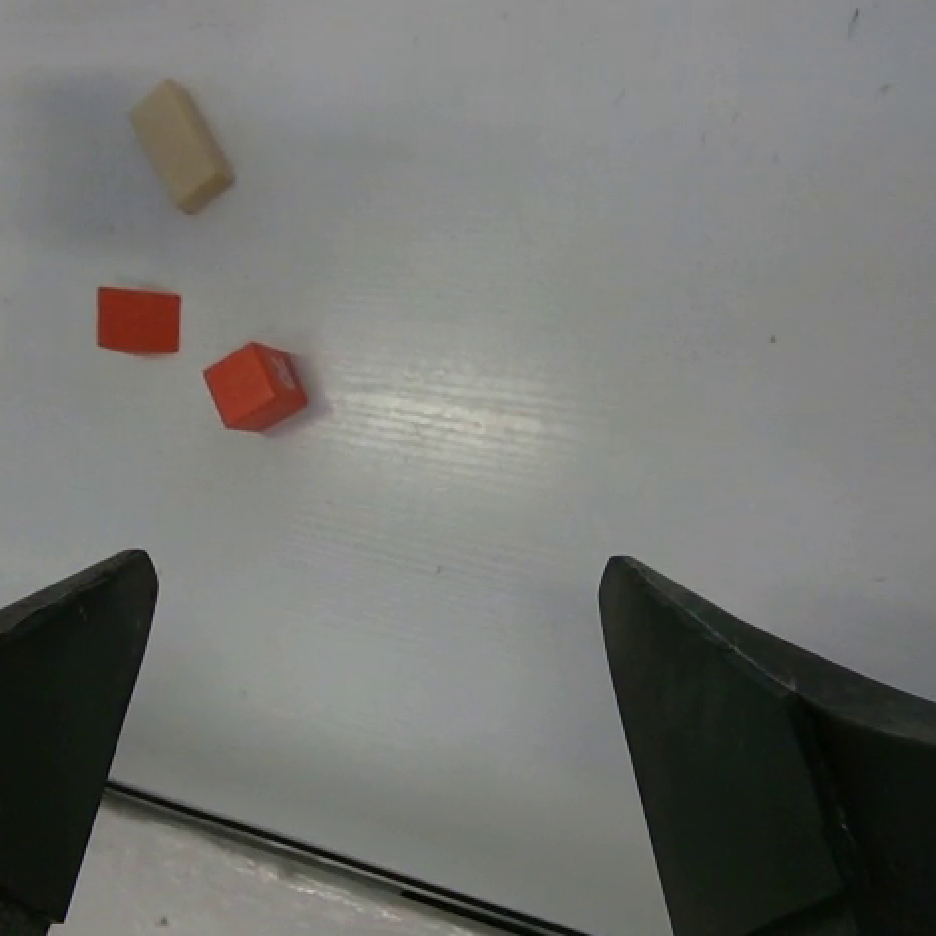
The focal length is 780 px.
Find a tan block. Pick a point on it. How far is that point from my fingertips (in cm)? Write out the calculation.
Where the fingertips would meet: at (373, 573), depth: about 14.9 cm
Tan block: at (194, 170), depth: about 36.7 cm
Forward = object depth - fingertip depth = 36.7 - 14.9 = 21.8 cm
Right of the fingertips: about -9.3 cm
Down from the fingertips: about -16.2 cm
Total distance = sqrt(forward^2 + right^2 + down^2) = sqrt(21.8^2 + (-9.3)^2 + (-16.2)^2) = 28.7 cm
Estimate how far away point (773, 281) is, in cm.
29.5
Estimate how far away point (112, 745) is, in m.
0.132
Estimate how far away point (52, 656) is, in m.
0.109
